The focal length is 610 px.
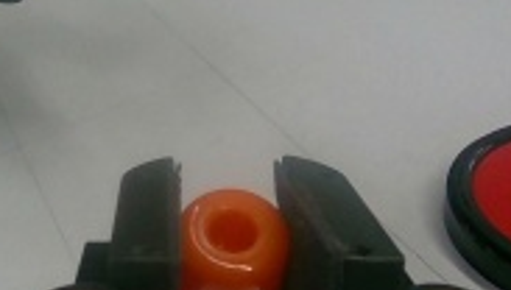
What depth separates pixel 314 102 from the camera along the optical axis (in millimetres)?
251

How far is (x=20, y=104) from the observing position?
266mm

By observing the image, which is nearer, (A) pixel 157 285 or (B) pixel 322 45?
(A) pixel 157 285

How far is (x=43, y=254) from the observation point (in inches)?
7.77

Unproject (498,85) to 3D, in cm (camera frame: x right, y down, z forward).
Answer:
(9.2, -2.3, 25.0)

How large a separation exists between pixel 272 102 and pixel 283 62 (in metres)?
0.03

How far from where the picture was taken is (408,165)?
219mm

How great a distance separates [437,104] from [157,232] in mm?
191

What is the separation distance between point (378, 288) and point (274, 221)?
0.02 m

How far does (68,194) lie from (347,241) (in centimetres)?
16.8

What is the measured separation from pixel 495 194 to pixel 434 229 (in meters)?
0.02

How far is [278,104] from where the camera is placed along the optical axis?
0.826ft

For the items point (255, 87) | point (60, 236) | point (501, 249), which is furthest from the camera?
point (255, 87)

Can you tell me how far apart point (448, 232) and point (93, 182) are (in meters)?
0.12

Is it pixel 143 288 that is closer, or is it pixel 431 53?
pixel 143 288

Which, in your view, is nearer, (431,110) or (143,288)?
(143,288)

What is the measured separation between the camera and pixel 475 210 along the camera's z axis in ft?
0.60

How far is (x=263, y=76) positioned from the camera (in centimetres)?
26.8

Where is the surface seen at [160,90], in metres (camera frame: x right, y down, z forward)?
(-0.042, -0.024, 0.265)

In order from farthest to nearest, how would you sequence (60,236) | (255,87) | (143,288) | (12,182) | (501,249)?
1. (255,87)
2. (12,182)
3. (60,236)
4. (501,249)
5. (143,288)

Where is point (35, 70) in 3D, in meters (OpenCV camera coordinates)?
(-0.107, -0.036, 0.286)

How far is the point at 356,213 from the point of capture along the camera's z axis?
0.261 ft

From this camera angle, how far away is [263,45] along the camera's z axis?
28.6 centimetres
